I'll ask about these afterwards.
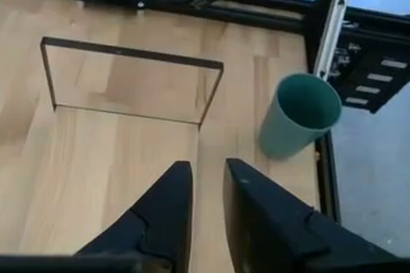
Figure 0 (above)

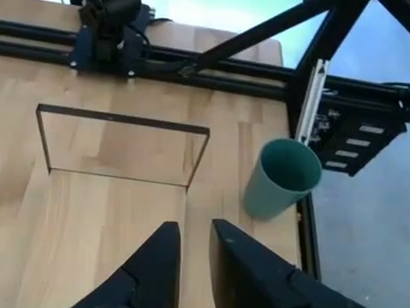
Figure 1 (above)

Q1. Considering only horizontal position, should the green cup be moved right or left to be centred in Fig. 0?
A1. left

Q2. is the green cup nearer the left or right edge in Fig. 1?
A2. right

